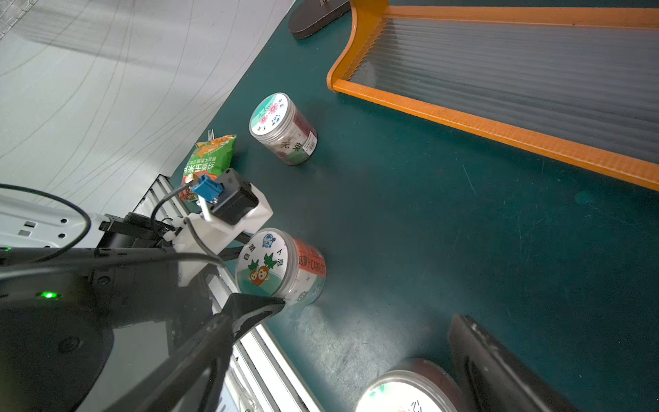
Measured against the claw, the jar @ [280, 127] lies left.
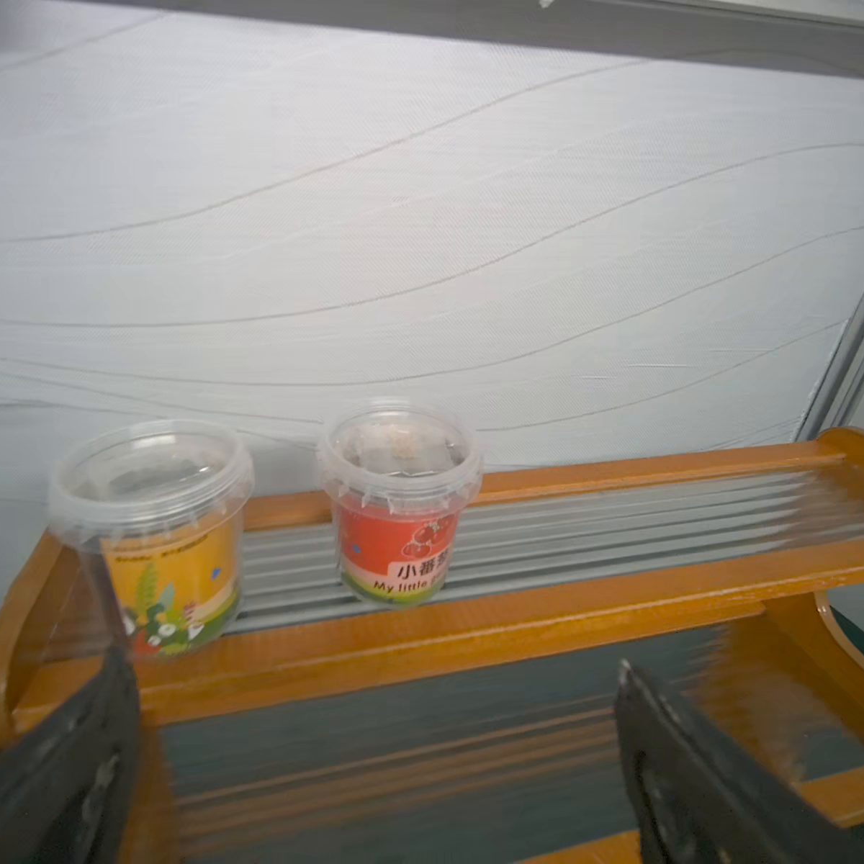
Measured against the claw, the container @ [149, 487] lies left.
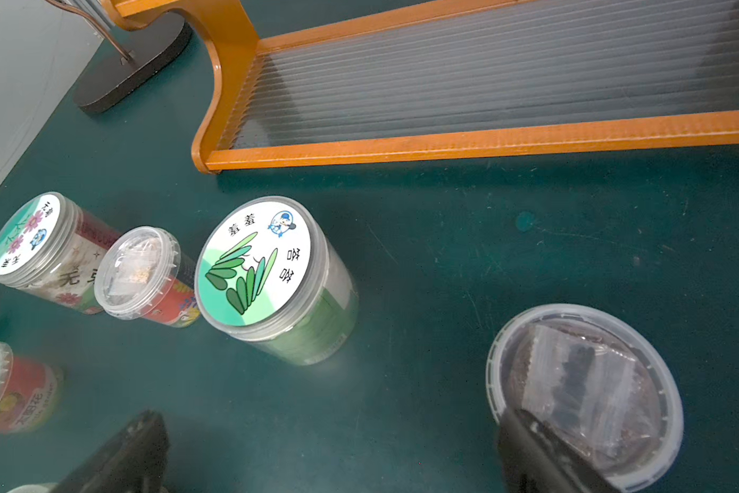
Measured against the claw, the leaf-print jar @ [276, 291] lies left.
